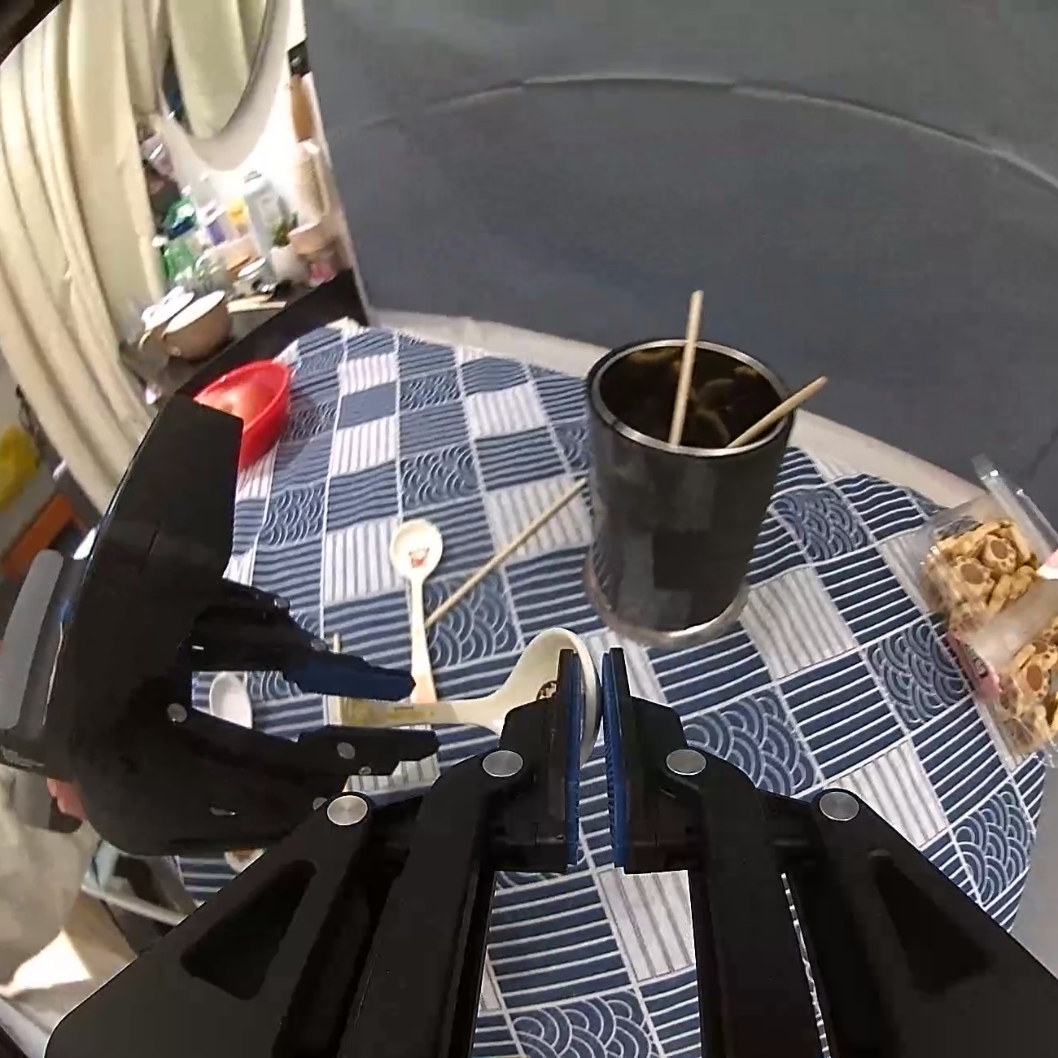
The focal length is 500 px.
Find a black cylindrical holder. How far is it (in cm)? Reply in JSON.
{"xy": [678, 516], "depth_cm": 23.2}
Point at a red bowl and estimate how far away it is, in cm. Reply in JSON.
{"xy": [257, 391], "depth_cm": 44.0}
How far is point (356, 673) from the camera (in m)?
0.190
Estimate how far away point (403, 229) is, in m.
0.550
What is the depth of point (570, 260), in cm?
47.5
